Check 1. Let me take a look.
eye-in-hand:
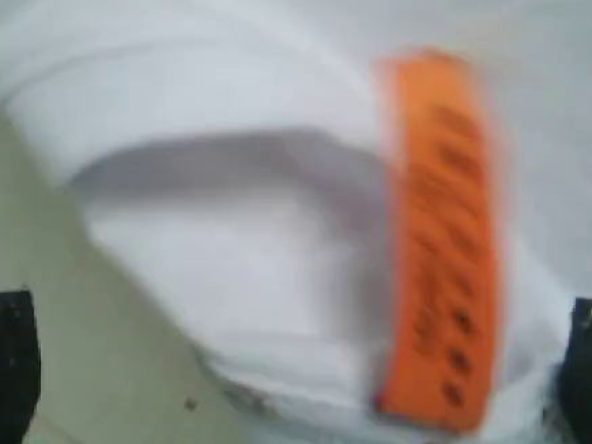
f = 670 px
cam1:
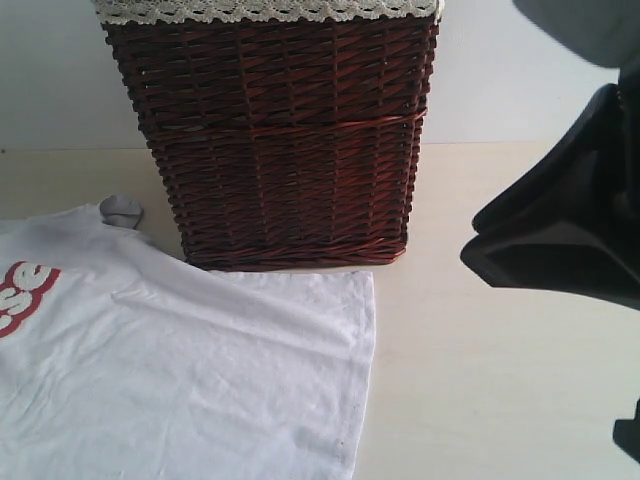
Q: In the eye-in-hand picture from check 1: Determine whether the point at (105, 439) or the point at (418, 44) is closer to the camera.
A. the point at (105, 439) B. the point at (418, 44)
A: B
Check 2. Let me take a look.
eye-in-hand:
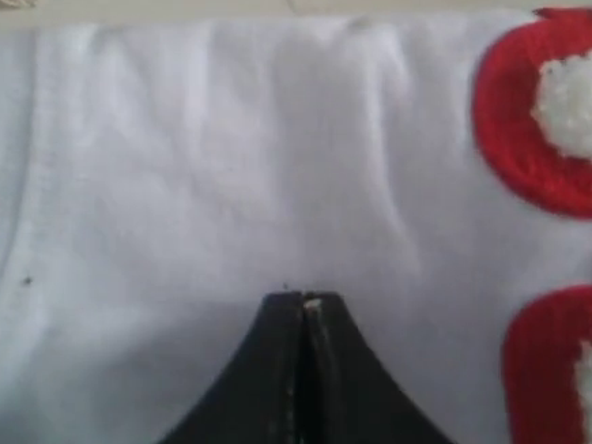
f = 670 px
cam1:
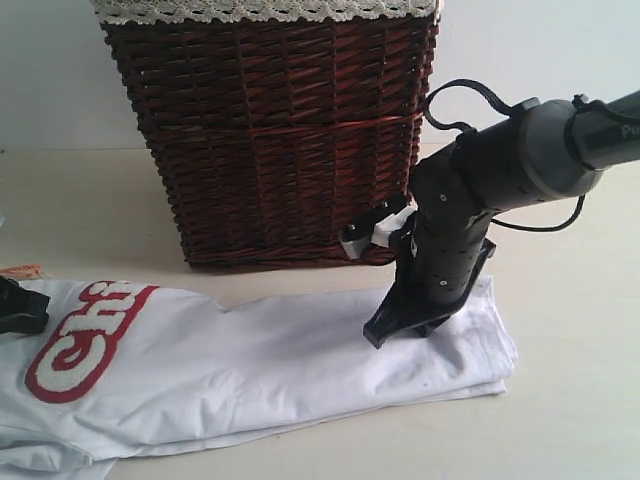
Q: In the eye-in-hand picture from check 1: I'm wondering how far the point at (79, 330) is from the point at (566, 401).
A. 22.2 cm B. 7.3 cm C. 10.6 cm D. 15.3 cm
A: D
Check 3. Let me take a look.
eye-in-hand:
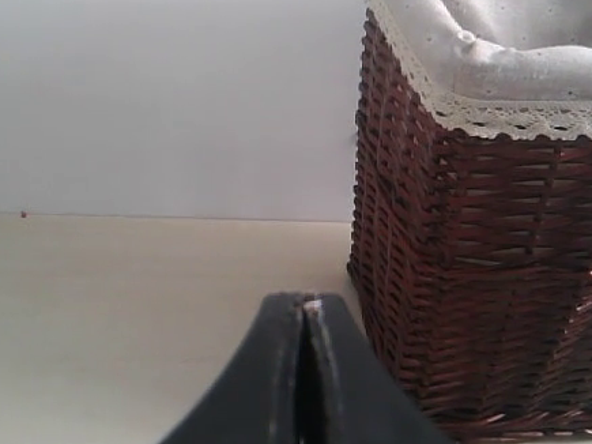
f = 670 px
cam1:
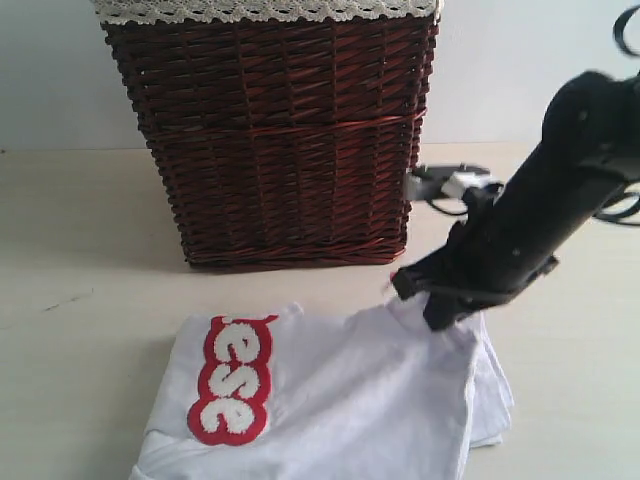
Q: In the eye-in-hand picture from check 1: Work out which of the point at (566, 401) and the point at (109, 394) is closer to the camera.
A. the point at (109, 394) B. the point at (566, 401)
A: B
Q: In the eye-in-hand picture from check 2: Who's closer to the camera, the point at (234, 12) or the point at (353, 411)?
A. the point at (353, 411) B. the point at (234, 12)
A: A
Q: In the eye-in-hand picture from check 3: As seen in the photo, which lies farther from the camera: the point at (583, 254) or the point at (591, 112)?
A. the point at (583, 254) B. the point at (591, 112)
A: A
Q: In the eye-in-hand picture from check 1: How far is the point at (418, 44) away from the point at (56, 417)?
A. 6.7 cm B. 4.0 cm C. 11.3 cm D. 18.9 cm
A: D
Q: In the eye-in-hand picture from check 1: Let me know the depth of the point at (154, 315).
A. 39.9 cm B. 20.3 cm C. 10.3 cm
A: B
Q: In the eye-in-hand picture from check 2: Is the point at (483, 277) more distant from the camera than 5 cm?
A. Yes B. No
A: A
